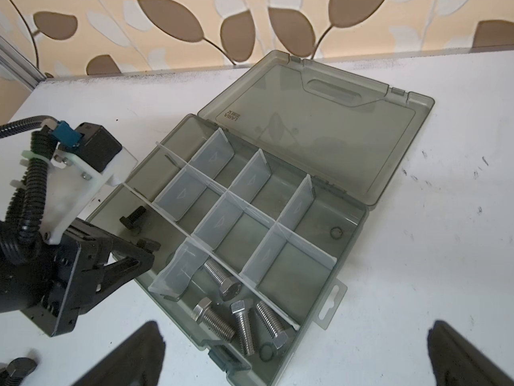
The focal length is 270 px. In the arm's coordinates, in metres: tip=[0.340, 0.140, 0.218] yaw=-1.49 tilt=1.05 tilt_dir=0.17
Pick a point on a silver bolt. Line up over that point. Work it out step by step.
Silver bolt: pixel (202, 313)
Where the gripper would land: (327, 357)
Gap right in the image ≈ -0.128 m
Gap up in the image ≈ 0.038 m
Image right, in the arm's axes = (cos(yaw), sin(yaw)) = (cos(-1.49), sin(-1.49)) = (0.081, -0.997)
Image up, in the arm's axes = (-sin(yaw), cos(yaw)) = (0.997, 0.081)
Move = gap right × image right + gap up × image up = -0.128 × (0.081, -0.997) + 0.038 × (0.997, 0.081) = (0.028, 0.131) m
Goal = tip + move = (0.340, 0.140) + (0.028, 0.131) = (0.368, 0.271) m
Length of the move = √(0.028² + 0.131²) = 0.134 m
Lined up before moving (within 0.02 m)? 0.134 ≥ 0.02, so no
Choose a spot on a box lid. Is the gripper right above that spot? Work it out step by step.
Box lid: pixel (327, 118)
Where the gripper would land: (327, 357)
Gap right in the image ≈ 0.024 m
Gap up in the image ≈ 0.292 m
Image right, in the arm's axes = (cos(yaw), sin(yaw)) = (cos(-1.49), sin(-1.49)) = (0.081, -0.997)
Image up, in the arm's axes = (-sin(yaw), cos(yaw)) = (0.997, 0.081)
Move = gap right × image right + gap up × image up = 0.024 × (0.081, -0.997) + 0.292 × (0.997, 0.081) = (0.293, 0.000) m
Goal = tip + move = (0.340, 0.140) + (0.293, 0.000) = (0.633, 0.140) m
Length of the move = √(0.293² + 0.000²) = 0.293 m
Lined up (within 0.02 m)? 0.293 ≥ 0.02, so no
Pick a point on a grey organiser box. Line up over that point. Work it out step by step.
Grey organiser box: pixel (263, 180)
Where the gripper would land: (327, 357)
Gap right in the image ≈ -0.071 m
Gap up in the image ≈ 0.194 m
Image right, in the arm's axes = (cos(yaw), sin(yaw)) = (cos(-1.49), sin(-1.49)) = (0.081, -0.997)
Image up, in the arm's axes = (-sin(yaw), cos(yaw)) = (0.997, 0.081)
Move = gap right × image right + gap up × image up = -0.071 × (0.081, -0.997) + 0.194 × (0.997, 0.081) = (0.188, 0.087) m
Goal = tip + move = (0.340, 0.140) + (0.188, 0.087) = (0.528, 0.227) m
Length of the move = √(0.188² + 0.087²) = 0.207 m
Lined up before moving (within 0.02 m)? 0.207 ≥ 0.02, so no
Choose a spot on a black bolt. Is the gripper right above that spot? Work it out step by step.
Black bolt: pixel (128, 220)
Where the gripper would land: (327, 357)
Gap right in the image ≈ -0.257 m
Gap up in the image ≈ 0.151 m
Image right, in the arm's axes = (cos(yaw), sin(yaw)) = (cos(-1.49), sin(-1.49)) = (0.081, -0.997)
Image up, in the arm's axes = (-sin(yaw), cos(yaw)) = (0.997, 0.081)
Move = gap right × image right + gap up × image up = -0.257 × (0.081, -0.997) + 0.151 × (0.997, 0.081) = (0.130, 0.268) m
Goal = tip + move = (0.340, 0.140) + (0.130, 0.268) = (0.470, 0.408) m
Length of the move = √(0.130² + 0.268²) = 0.298 m
Lined up (within 0.02 m)? 0.298 ≥ 0.02, so no
